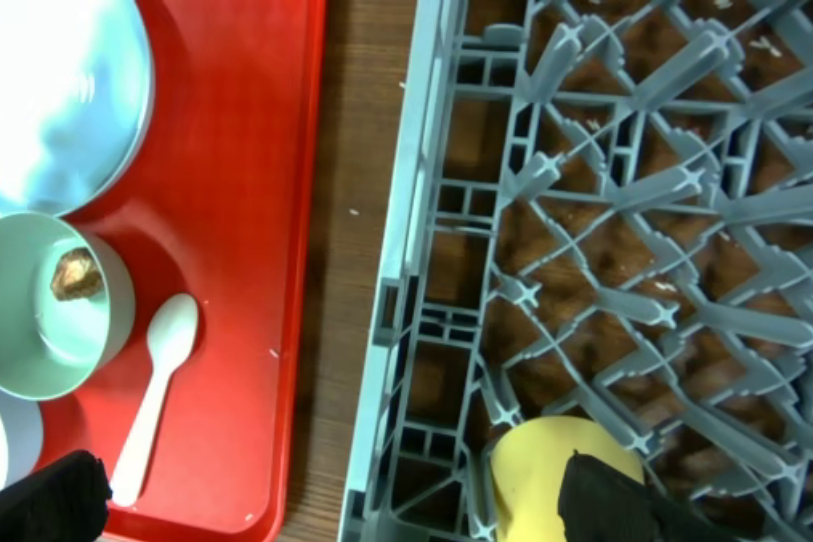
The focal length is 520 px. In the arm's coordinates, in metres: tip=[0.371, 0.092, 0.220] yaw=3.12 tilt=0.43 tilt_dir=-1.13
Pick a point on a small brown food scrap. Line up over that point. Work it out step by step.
Small brown food scrap: pixel (76, 283)
Where the gripper would land: (391, 356)
Gap right in the image ≈ -0.207 m
Gap up in the image ≈ 0.025 m
Image right, in the arm's axes = (cos(yaw), sin(yaw)) = (cos(3.12), sin(3.12)) = (-1.000, 0.022)
Image up, in the arm's axes = (-sin(yaw), cos(yaw)) = (-0.022, -1.000)
Move = gap right * image right + gap up * image up = -0.207 * (-1.000, 0.022) + 0.025 * (-0.022, -1.000) = (0.206, -0.030) m
Target = tip + move = (0.371, 0.092) + (0.206, -0.030) = (0.577, 0.062) m
Length of the move = sqrt(0.206^2 + (-0.030)^2) = 0.208 m
Lined up before moving (within 0.02 m)? 0.208 >= 0.02, so no
